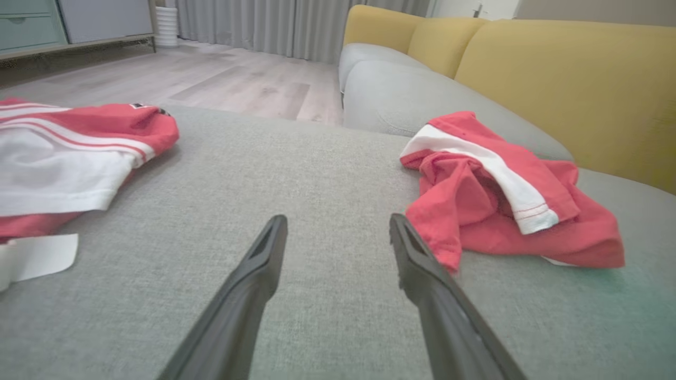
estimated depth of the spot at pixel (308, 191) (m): 0.238
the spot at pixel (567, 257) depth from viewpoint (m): 0.198
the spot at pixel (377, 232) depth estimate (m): 0.206
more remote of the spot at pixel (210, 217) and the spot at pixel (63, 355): spot at pixel (210, 217)
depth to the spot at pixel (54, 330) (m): 0.122
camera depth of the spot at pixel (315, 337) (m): 0.141
